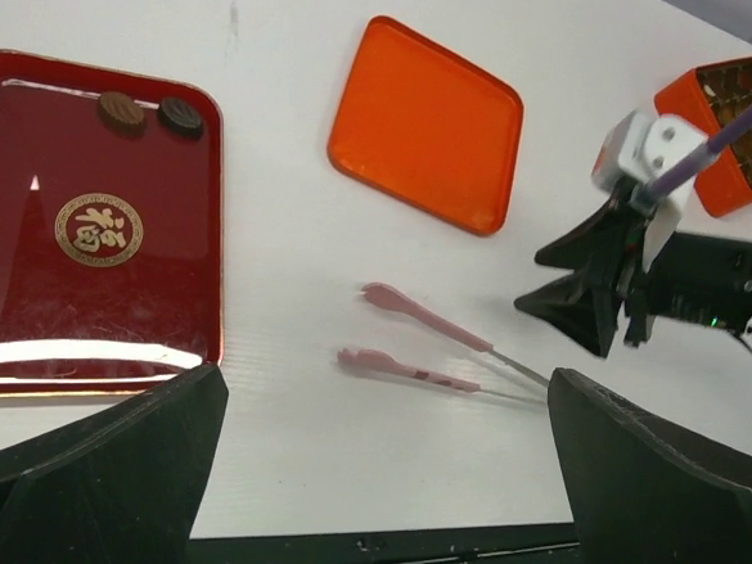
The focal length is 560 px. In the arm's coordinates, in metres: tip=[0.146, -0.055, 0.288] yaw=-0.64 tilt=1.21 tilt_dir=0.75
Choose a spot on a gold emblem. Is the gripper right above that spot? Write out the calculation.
Gold emblem: pixel (97, 225)
Where the gripper would land: (233, 435)
Gap right in the image ≈ -0.107 m
Gap up in the image ≈ 0.141 m
Image right, in the arm's axes = (cos(yaw), sin(yaw)) = (cos(-0.64), sin(-0.64)) = (0.802, -0.597)
Image up, in the arm's axes = (-sin(yaw), cos(yaw)) = (0.597, 0.802)
Move = gap right * image right + gap up * image up = -0.107 * (0.802, -0.597) + 0.141 * (0.597, 0.802) = (-0.002, 0.177) m
New position = tip + move = (0.146, -0.055) + (-0.002, 0.177) = (0.144, 0.122) m
Length of the move = sqrt((-0.002)^2 + 0.177^2) = 0.177 m
Lined up (within 0.02 m)? 0.177 >= 0.02, so no
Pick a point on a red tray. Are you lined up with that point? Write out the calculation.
Red tray: pixel (75, 294)
Where the gripper would land: (233, 435)
Gap right in the image ≈ -0.113 m
Gap up in the image ≈ 0.089 m
Image right, in the arm's axes = (cos(yaw), sin(yaw)) = (cos(-0.64), sin(-0.64)) = (0.802, -0.597)
Image up, in the arm's axes = (-sin(yaw), cos(yaw)) = (0.597, 0.802)
Move = gap right * image right + gap up * image up = -0.113 * (0.802, -0.597) + 0.089 * (0.597, 0.802) = (-0.037, 0.139) m
New position = tip + move = (0.146, -0.055) + (-0.037, 0.139) = (0.109, 0.084) m
Length of the move = sqrt((-0.037)^2 + 0.139^2) = 0.144 m
Lined up (within 0.02 m)? 0.144 >= 0.02, so no
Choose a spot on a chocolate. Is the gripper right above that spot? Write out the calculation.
Chocolate: pixel (176, 114)
Where the gripper would land: (233, 435)
Gap right in the image ≈ -0.066 m
Gap up in the image ≈ 0.236 m
Image right, in the arm's axes = (cos(yaw), sin(yaw)) = (cos(-0.64), sin(-0.64)) = (0.802, -0.597)
Image up, in the arm's axes = (-sin(yaw), cos(yaw)) = (0.597, 0.802)
Move = gap right * image right + gap up * image up = -0.066 * (0.802, -0.597) + 0.236 * (0.597, 0.802) = (0.088, 0.229) m
New position = tip + move = (0.146, -0.055) + (0.088, 0.229) = (0.234, 0.174) m
Length of the move = sqrt(0.088^2 + 0.229^2) = 0.245 m
Lined up (within 0.02 m)? 0.245 >= 0.02, so no
